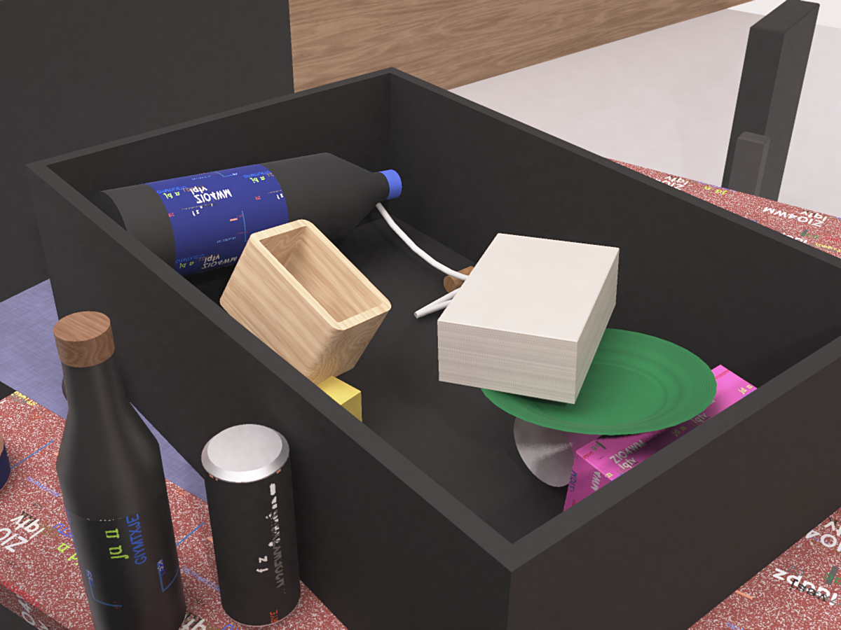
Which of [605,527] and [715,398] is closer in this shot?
[605,527]

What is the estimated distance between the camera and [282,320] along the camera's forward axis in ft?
2.62

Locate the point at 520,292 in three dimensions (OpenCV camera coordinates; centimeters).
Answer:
(6.9, -1.6, 71.6)

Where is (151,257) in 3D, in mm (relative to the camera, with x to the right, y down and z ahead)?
(-195, -42, 749)

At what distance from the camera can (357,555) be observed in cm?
62.6

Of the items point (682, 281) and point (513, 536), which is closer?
point (513, 536)

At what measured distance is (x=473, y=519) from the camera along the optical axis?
52.5 cm

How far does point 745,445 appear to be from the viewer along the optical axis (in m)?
0.61

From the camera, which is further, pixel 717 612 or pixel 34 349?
pixel 34 349

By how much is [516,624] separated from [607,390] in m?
0.24

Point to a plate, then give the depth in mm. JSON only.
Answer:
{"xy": [624, 389], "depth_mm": 723}

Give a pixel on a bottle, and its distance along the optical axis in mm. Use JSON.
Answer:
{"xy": [244, 206], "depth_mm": 927}

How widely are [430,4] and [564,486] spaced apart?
326.8 centimetres

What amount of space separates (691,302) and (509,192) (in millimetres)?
223

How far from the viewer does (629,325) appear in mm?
932

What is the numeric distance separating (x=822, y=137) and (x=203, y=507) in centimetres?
339.6

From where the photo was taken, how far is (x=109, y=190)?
0.89 m

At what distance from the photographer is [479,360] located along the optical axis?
69.0 cm

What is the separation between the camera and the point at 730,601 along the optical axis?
0.70 meters
